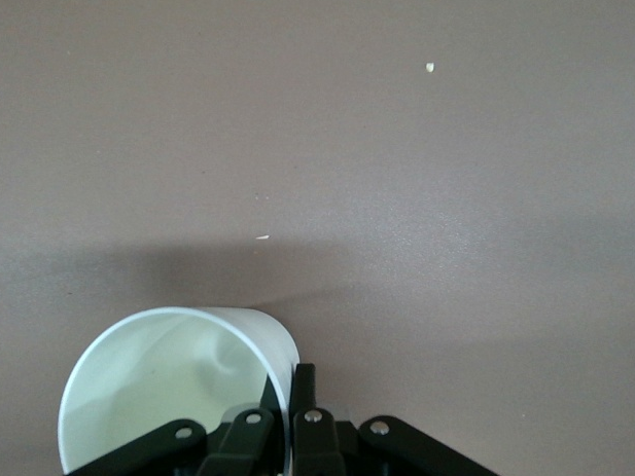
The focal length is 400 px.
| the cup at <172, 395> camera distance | 17.9 cm |
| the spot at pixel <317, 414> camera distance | 11.7 cm |
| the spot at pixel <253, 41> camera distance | 21.1 cm |
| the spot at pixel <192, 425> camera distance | 11.3 cm |
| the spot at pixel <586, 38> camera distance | 21.3 cm |
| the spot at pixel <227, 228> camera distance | 20.6 cm |
